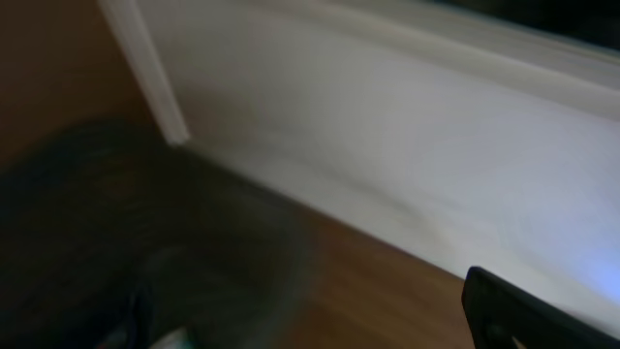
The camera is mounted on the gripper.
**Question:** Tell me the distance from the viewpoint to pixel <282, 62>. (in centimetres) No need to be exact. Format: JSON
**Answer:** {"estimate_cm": 39}

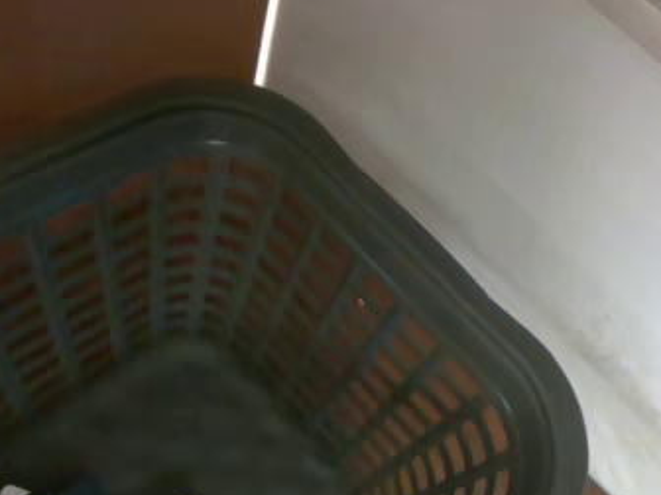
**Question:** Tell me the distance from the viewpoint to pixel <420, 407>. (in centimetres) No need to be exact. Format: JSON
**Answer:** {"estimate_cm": 39}

